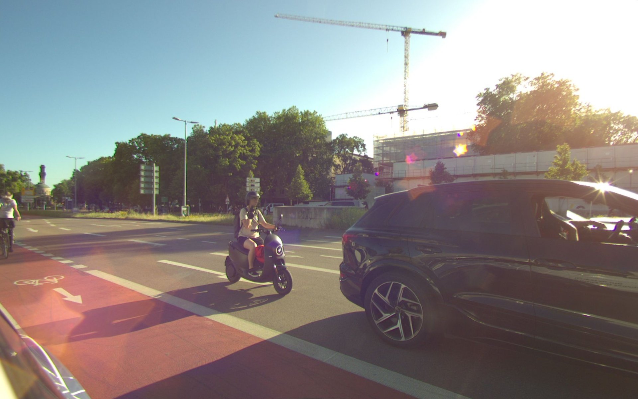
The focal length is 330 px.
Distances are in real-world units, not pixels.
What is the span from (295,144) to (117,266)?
7172 cm

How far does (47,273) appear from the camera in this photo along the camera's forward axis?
7.45 m

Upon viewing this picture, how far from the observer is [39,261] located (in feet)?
29.5

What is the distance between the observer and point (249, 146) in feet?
221

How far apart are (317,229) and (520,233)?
45.2 ft

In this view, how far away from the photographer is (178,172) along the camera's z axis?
67.0 metres

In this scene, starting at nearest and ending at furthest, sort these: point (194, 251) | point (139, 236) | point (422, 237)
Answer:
1. point (422, 237)
2. point (194, 251)
3. point (139, 236)

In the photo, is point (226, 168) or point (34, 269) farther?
point (226, 168)

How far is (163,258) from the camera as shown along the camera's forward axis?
9301mm

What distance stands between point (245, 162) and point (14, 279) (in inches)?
2470

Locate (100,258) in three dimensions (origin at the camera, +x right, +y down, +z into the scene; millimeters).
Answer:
(-6003, 1640, 9316)

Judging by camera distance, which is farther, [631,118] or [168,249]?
[631,118]

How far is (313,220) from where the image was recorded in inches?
666

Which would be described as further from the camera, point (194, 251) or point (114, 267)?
point (194, 251)

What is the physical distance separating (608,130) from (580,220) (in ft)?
221

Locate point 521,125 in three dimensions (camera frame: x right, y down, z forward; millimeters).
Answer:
(33298, -11371, 53169)

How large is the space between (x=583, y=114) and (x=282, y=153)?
5193cm

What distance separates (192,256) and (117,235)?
922 cm

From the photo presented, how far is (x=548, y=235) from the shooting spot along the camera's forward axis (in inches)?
106

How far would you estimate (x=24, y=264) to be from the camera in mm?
8608

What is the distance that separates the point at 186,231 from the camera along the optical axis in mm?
17922

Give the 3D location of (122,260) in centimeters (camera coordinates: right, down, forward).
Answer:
(-522, 163, 902)

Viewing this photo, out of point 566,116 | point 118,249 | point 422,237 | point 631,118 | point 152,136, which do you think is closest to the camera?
point 422,237
